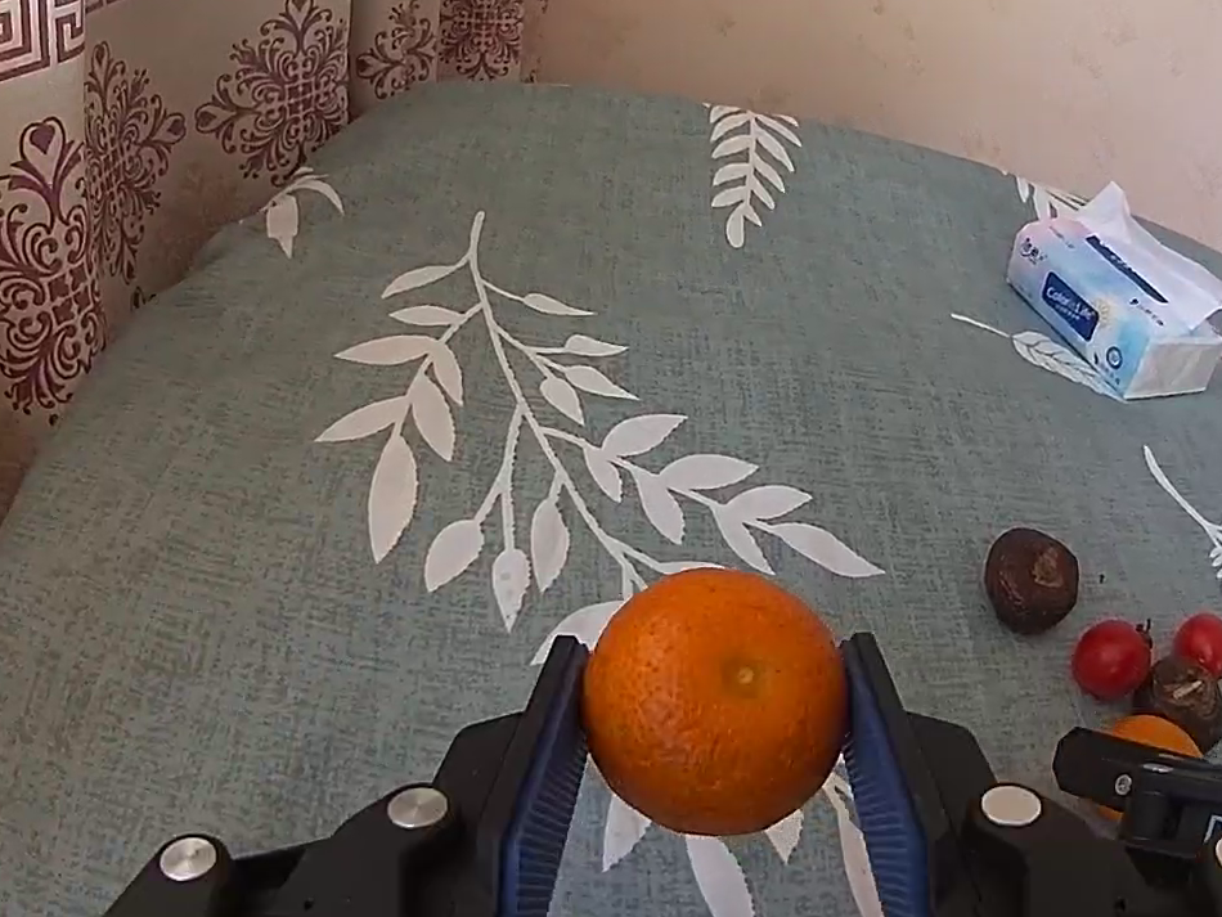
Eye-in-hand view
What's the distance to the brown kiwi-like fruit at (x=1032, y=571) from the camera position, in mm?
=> 267
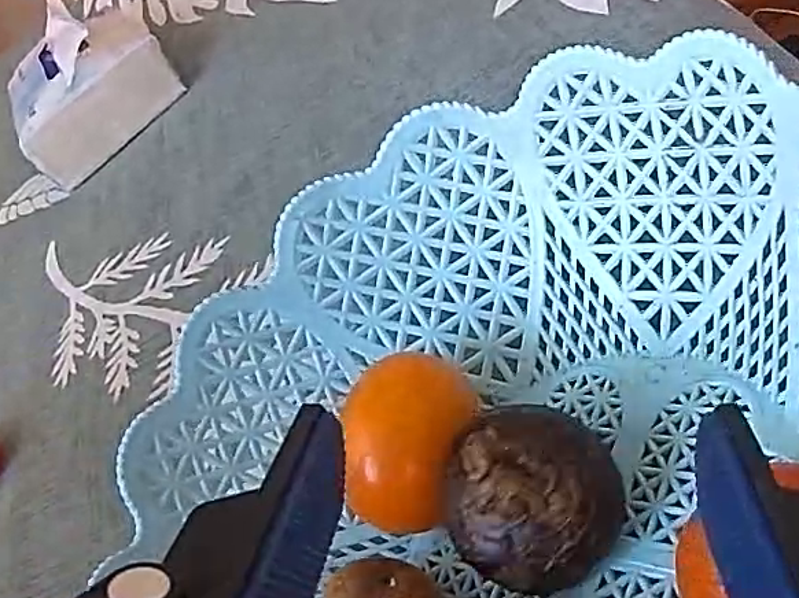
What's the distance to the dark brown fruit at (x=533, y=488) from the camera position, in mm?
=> 169
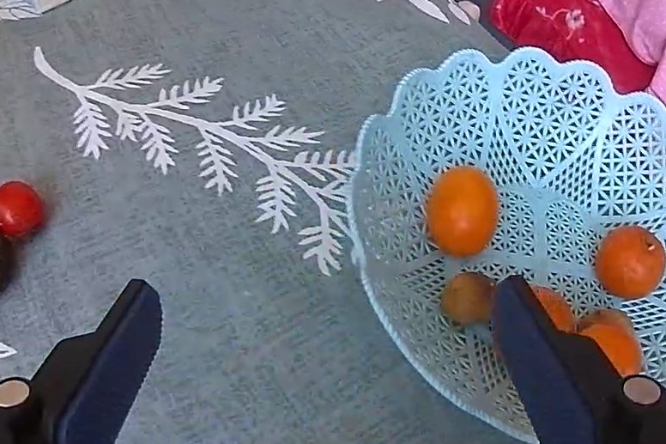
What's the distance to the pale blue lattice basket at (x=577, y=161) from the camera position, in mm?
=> 289
